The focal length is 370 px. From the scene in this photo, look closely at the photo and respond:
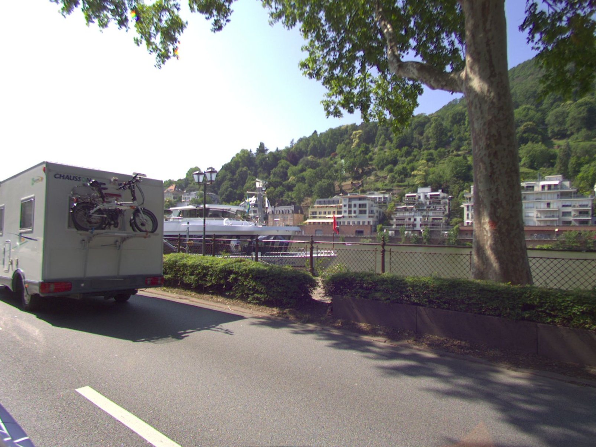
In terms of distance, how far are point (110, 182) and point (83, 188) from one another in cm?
42

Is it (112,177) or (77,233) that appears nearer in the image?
(77,233)

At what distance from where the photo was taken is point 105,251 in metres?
5.87

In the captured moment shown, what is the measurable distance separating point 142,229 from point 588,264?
28.6ft

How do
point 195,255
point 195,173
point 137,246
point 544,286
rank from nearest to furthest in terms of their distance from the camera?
1. point 544,286
2. point 137,246
3. point 195,255
4. point 195,173

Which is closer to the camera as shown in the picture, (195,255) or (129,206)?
(129,206)

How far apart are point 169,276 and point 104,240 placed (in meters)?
1.38

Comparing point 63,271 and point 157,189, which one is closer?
point 63,271

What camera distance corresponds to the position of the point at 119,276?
6154 millimetres

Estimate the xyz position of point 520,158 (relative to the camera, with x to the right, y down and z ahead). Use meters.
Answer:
(3.68, -1.05, 6.29)

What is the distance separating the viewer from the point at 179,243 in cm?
713

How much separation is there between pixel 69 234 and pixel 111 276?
92 centimetres

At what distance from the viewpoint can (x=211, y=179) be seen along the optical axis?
1445cm

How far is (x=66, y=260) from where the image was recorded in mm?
5529

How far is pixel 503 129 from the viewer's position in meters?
6.27

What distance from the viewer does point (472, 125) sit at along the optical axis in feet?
22.5

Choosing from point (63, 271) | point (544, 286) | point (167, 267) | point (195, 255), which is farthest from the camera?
point (195, 255)

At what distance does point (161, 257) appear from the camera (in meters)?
6.80

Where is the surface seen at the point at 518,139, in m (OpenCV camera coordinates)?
(3.69, -1.37, 6.36)

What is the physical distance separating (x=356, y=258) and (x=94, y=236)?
7.13 m

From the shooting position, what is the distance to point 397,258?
1014cm

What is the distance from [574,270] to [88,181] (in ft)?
30.4

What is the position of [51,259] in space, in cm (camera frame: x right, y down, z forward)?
(-377, 53, 555)
